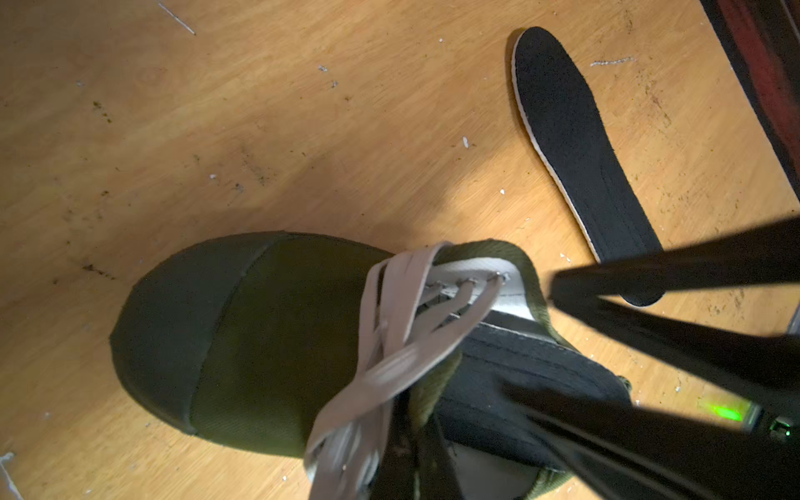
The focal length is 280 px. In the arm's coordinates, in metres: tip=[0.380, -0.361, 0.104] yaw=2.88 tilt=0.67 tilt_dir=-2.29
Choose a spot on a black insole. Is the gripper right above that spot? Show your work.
Black insole: at (559, 111)
Going straight down, the gripper lands at: (362, 355)
Error right in the image ≈ 0.162 m
Error up in the image ≈ 0.176 m
Image right, in the arm's axes = (cos(yaw), sin(yaw)) = (cos(2.88), sin(2.88)) = (-0.966, 0.259)
Image up, in the arm's axes = (-sin(yaw), cos(yaw)) = (-0.259, -0.966)
Move = error right · image right + error up · image up = 0.162 · (-0.966, 0.259) + 0.176 · (-0.259, -0.966) = (-0.202, -0.128) m
New position = tip + move = (0.380, -0.361) + (-0.202, -0.128) = (0.178, -0.489) m
Distance to move = √((-0.202)² + (-0.128)²) = 0.239 m
Lined up (within 0.02 m)? 0.239 ≥ 0.02, so no
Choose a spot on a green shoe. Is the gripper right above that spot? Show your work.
Green shoe: at (276, 301)
Going straight down, the gripper lands at: (362, 355)
Error right in the image ≈ -0.046 m
Error up in the image ≈ 0.033 m
Image right, in the arm's axes = (cos(yaw), sin(yaw)) = (cos(2.88), sin(2.88)) = (-0.966, 0.259)
Image up, in the arm's axes = (-sin(yaw), cos(yaw)) = (-0.259, -0.966)
Move = error right · image right + error up · image up = -0.046 · (-0.966, 0.259) + 0.033 · (-0.259, -0.966) = (0.036, -0.044) m
New position = tip + move = (0.380, -0.361) + (0.036, -0.044) = (0.416, -0.405) m
Distance to move = √(0.036² + (-0.044)²) = 0.057 m
Lined up (within 0.02 m)? 0.057 ≥ 0.02, so no
